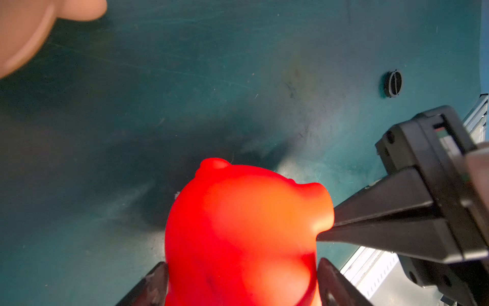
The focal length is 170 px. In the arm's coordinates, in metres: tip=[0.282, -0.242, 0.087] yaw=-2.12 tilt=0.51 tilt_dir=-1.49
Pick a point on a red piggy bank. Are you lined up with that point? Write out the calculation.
Red piggy bank: at (247, 220)
Going straight down, the gripper lands at: (242, 255)
Gap right in the picture ~ 0.001 m
Gap up in the picture ~ 0.021 m
Picture right, in the arm's axes = (cos(yaw), sin(yaw)) = (cos(-2.12), sin(-2.12)) = (-0.522, -0.853)
Picture up, in the arm's axes = (-sin(yaw), cos(yaw)) = (0.853, -0.522)
Move = gap right * picture right + gap up * picture up = 0.001 * (-0.522, -0.853) + 0.021 * (0.853, -0.522) = (0.017, -0.012) m
New position = tip + move = (0.282, -0.242) + (0.017, -0.012) = (0.299, -0.254) m
Length of the move = sqrt(0.017**2 + (-0.012)**2) = 0.021 m
Lined up (within 0.02 m)? 0.021 >= 0.02, so no
